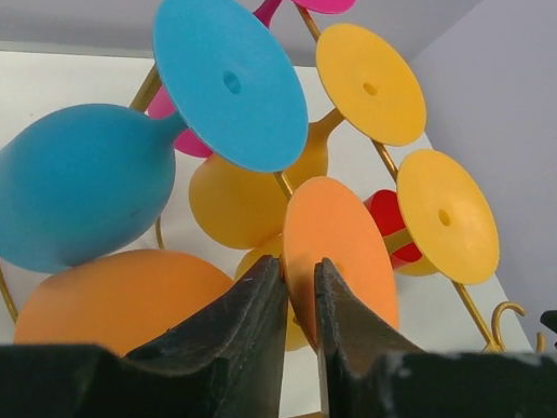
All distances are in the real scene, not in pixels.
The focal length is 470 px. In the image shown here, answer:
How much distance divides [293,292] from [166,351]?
6.2cm

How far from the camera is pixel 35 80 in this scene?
0.519 m

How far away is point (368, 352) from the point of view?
0.074m

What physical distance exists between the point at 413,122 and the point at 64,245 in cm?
18.6

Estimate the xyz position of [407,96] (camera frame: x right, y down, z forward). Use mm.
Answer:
(72, -63, 258)

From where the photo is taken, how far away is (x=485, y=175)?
88.0cm

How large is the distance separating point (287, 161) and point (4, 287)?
351 mm

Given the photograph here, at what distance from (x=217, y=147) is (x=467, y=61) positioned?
0.855 meters

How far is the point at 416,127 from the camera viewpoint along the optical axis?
0.821ft

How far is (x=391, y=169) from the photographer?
236 millimetres

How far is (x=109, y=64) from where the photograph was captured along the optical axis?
0.579 meters

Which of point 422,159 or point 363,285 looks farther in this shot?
point 422,159

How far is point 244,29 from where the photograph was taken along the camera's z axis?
0.616ft

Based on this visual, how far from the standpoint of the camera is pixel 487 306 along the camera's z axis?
797 millimetres

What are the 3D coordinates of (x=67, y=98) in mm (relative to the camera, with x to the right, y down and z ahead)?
(-230, -121, 531)

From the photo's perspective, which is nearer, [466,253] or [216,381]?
[216,381]

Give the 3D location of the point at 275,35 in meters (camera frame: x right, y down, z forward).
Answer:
(-0.003, -0.261, 0.705)

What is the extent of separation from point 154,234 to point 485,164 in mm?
652

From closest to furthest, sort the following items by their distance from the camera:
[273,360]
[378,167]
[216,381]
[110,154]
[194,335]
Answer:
[216,381] < [194,335] < [273,360] < [110,154] < [378,167]

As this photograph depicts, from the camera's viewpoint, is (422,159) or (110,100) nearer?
(422,159)

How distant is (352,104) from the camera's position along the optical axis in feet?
0.766

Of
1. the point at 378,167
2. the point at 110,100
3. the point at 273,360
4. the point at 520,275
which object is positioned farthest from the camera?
the point at 520,275

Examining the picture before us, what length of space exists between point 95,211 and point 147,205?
23 millimetres
